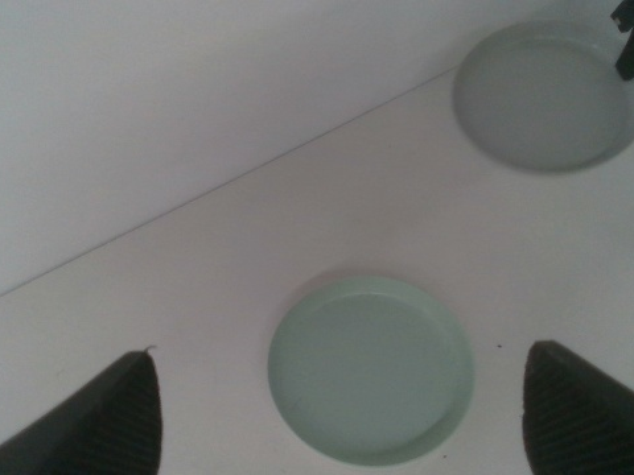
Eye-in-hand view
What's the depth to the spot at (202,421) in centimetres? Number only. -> 54.1
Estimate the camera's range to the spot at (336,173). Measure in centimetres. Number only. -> 74.3
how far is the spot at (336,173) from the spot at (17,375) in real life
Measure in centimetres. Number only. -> 41.0
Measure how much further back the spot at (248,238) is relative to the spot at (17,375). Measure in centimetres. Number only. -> 10.9
